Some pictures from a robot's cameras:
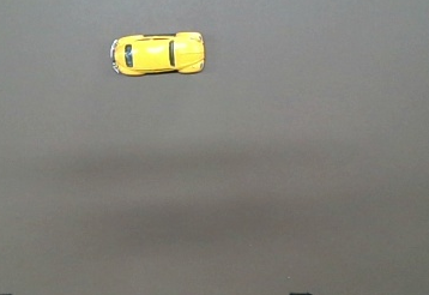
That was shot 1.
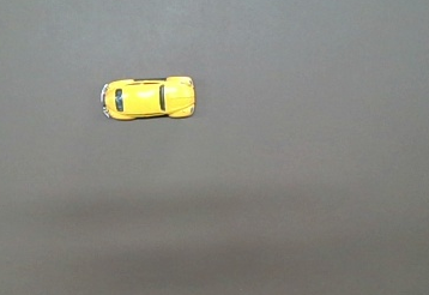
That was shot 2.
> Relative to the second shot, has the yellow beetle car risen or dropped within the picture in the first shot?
Risen
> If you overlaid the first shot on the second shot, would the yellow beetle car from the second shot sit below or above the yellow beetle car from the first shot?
Below
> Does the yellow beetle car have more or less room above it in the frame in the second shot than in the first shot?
More
